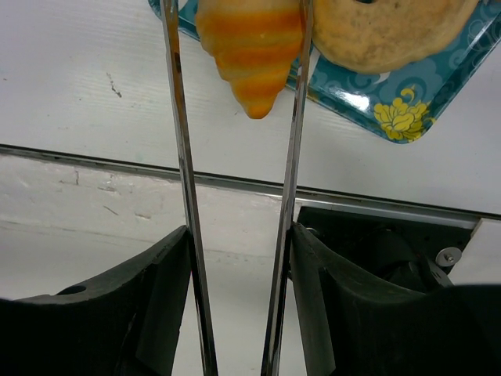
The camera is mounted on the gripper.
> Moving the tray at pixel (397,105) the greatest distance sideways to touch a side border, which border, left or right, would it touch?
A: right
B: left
B
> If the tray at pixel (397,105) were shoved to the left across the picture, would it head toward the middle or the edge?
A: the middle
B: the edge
A
